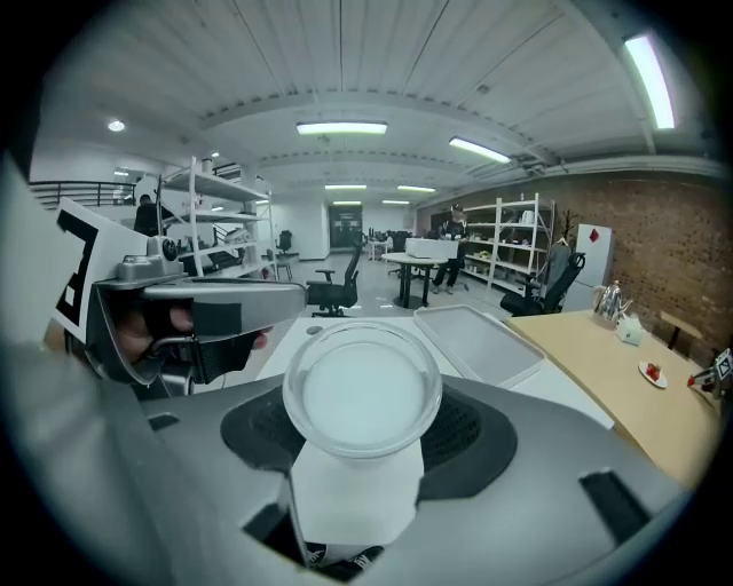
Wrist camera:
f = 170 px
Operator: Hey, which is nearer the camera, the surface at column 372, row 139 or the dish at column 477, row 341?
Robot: The dish at column 477, row 341.
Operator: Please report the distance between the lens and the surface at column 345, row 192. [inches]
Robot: 230.7 in.
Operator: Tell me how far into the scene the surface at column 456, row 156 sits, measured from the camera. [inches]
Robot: 118.1 in.
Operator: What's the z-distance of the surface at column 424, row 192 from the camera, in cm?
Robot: 584.5 cm.
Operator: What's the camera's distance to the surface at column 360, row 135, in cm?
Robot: 251.1 cm.
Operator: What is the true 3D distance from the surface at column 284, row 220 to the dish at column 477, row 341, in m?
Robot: 7.251 m.
